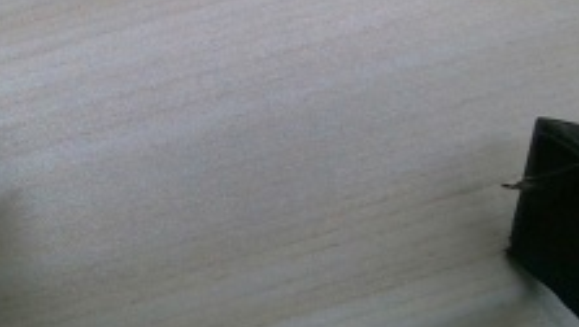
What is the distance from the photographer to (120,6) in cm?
11.1

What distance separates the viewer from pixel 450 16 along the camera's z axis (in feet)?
0.402

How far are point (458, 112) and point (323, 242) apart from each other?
38 mm

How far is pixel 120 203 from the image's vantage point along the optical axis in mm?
96

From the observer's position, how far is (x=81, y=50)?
0.346 ft

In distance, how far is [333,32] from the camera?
0.116 meters

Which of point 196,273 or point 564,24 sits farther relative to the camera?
point 564,24

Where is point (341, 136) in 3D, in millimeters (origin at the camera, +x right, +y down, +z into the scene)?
(9, -5, 108)

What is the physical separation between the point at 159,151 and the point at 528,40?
79 mm

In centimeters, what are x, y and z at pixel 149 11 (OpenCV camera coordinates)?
(-2.9, -3.1, 11.1)

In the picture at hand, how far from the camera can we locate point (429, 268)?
102 mm

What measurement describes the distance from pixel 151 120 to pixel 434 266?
5.5cm

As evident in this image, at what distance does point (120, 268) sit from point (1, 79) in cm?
4.4

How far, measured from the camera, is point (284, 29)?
115 millimetres

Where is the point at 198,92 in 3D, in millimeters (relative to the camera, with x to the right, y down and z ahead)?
(-18, -14, 107)

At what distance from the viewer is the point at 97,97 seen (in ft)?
0.337

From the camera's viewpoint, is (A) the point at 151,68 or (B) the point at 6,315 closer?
(B) the point at 6,315

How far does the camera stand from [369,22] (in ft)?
0.390

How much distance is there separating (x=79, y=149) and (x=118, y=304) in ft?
0.094

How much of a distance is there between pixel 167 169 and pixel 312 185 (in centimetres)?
2.6
